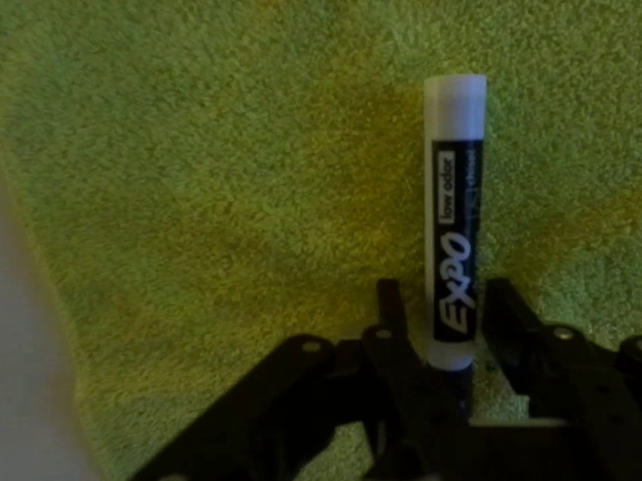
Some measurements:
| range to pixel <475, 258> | 6 inches |
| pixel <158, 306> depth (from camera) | 8 inches |
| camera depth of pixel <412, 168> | 6 inches |
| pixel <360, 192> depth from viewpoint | 7 inches |
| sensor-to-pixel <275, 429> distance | 4 inches |
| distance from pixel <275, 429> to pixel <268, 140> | 4 inches |
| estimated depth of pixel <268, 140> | 7 inches |
